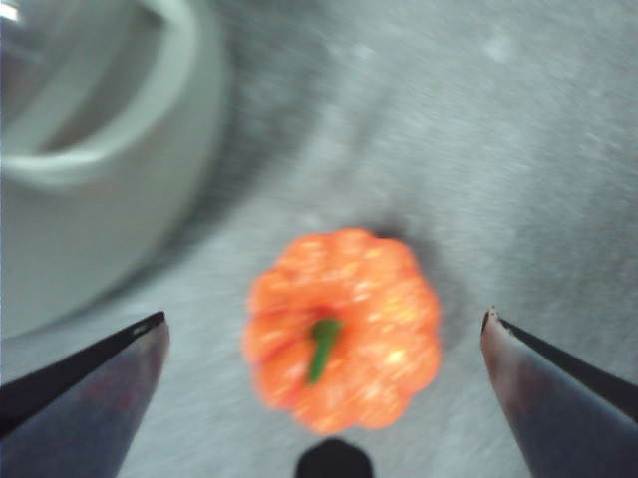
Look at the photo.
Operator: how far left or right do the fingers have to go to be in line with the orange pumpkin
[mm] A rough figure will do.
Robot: Right 6 millimetres.
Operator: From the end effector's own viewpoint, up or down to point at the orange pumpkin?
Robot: Down.
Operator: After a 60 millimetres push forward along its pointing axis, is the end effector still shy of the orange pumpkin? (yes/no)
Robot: No.
